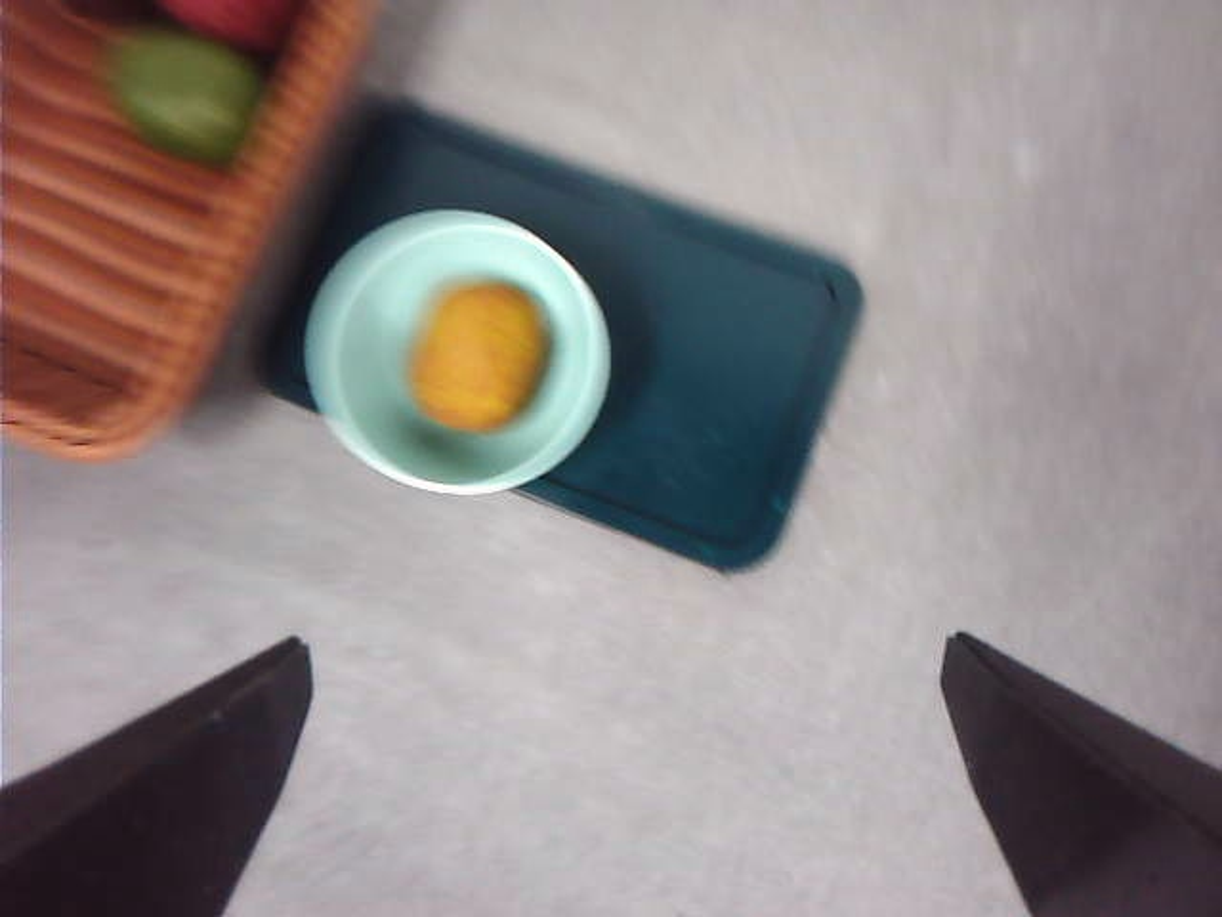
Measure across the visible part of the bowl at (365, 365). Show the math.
Actual size ≈ 12.4 cm
Opposite edges: (457, 211), (457, 493)
Size in pixels = 493 − 211 = 282 px
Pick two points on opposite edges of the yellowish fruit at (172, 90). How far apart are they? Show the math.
Actual size ≈ 6.8 cm
Opposite edges: (109, 72), (252, 115)
Size in pixels = √((252 − 109)² + (115 − 72)²) = 149 px
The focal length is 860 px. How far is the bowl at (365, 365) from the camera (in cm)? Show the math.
Depth = focal length × actual size ÷ size in pixels = 860 × 12.4 ÷ 282 = 37.8 cm
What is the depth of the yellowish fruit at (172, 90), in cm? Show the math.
Depth = focal length × actual size ÷ size in pixels = 860 × 6.8 ÷ 149 = 39.2 cm
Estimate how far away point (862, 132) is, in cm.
44.0
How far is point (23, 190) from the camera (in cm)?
42.9
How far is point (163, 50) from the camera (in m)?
0.382
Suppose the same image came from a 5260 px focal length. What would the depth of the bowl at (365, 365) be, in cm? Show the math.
Depth = focal length × actual size ÷ size in pixels = 5260 × 12.4 ÷ 282 = 231.3 cm
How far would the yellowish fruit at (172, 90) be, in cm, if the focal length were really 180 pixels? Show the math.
Depth = focal length × actual size ÷ size in pixels = 180 × 6.8 ÷ 149 = 8.2 cm
